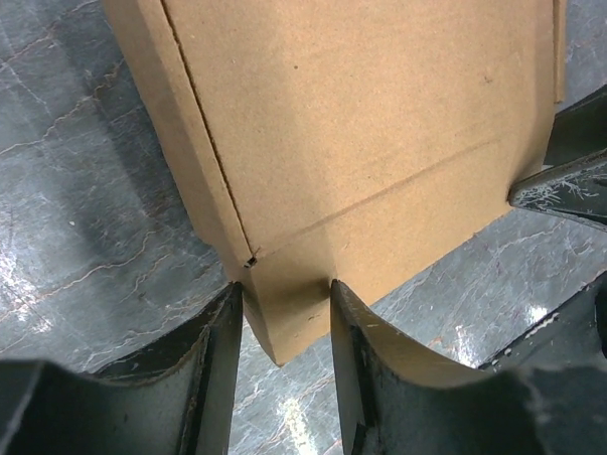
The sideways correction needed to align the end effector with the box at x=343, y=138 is 20 mm to the right.
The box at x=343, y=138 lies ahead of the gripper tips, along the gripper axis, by 32 mm.
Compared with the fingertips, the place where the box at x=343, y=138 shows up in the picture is higher.
